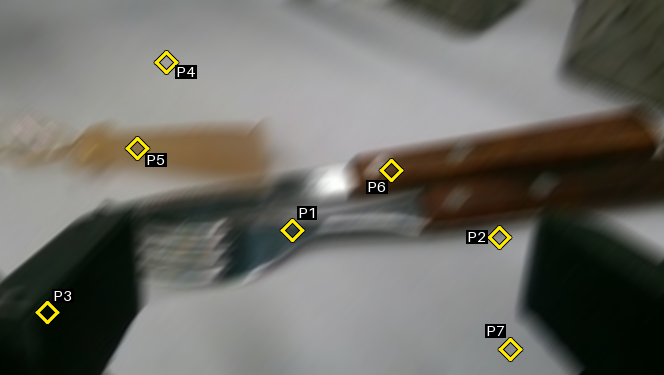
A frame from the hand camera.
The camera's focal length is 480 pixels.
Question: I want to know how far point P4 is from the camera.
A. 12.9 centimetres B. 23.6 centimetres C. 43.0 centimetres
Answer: B.

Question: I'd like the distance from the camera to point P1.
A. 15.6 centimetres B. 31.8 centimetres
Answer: A.

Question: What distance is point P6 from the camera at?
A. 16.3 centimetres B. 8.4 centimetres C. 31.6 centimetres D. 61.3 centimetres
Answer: A.

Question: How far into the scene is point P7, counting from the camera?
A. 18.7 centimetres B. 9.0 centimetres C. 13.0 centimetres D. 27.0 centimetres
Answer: C.

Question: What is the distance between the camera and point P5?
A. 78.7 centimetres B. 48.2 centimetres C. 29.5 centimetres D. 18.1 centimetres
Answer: D.

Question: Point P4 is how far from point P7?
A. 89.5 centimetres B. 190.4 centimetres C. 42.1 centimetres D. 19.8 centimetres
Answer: D.

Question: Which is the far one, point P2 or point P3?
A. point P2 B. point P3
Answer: A.

